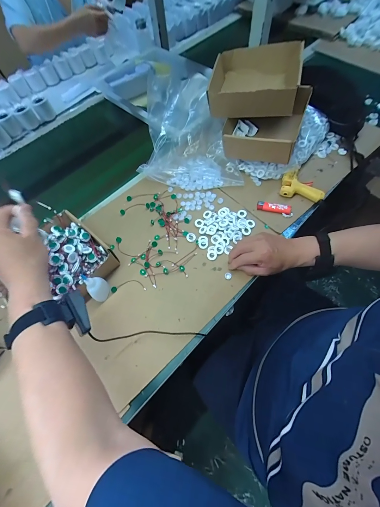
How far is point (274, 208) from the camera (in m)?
0.568
